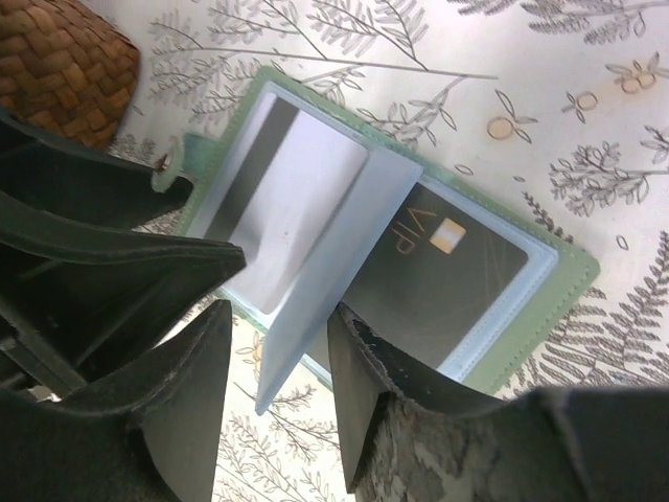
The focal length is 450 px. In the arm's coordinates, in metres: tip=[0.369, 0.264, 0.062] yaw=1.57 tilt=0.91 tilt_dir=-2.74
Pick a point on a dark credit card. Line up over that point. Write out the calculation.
Dark credit card: at (451, 272)
Going straight down, the gripper lands at: (324, 295)
Gap right in the picture ≈ 0.047 m
Gap up in the picture ≈ 0.010 m
Picture right, in the arm's axes = (cos(yaw), sin(yaw)) = (cos(1.57), sin(1.57)) = (0.001, 1.000)
Picture up, in the arm's axes = (-sin(yaw), cos(yaw)) = (-1.000, 0.001)
Move = gap right × picture right + gap up × picture up = 0.047 × (0.001, 1.000) + 0.010 × (-1.000, 0.001) = (-0.010, 0.047) m
Target = tip + move = (0.369, 0.264) + (-0.010, 0.047) = (0.359, 0.311) m
Distance to move = √((-0.010)² + 0.047²) = 0.048 m
Lined up already (within 0.02 m)? 0.048 ≥ 0.02, so no
